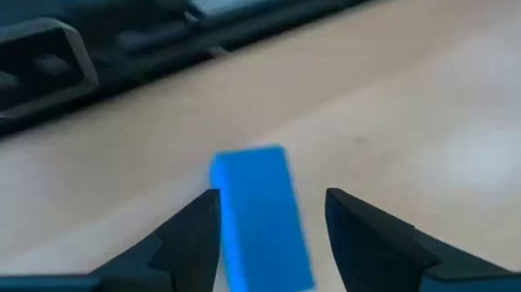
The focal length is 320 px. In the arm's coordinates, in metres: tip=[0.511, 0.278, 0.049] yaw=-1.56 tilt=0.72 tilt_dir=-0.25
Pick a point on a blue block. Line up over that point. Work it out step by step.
Blue block: at (268, 271)
Spot straight below the gripper: (269, 211)
Error right in the image ≈ -0.001 m
Error up in the image ≈ -0.021 m
Image right, in the arm's axes = (cos(yaw), sin(yaw)) = (cos(-1.56), sin(-1.56)) = (0.011, -1.000)
Image up, in the arm's axes = (-sin(yaw), cos(yaw)) = (1.000, 0.011)
Move = error right × image right + error up × image up = -0.001 × (0.011, -1.000) + (-0.021) × (1.000, 0.011) = (-0.021, 0.001) m
New position = tip + move = (0.511, 0.278) + (-0.021, 0.001) = (0.490, 0.279) m
Distance to move = √((-0.021)² + 0.001²) = 0.021 m
Lined up before moving (within 0.02 m)? 0.021 ≥ 0.02, so no
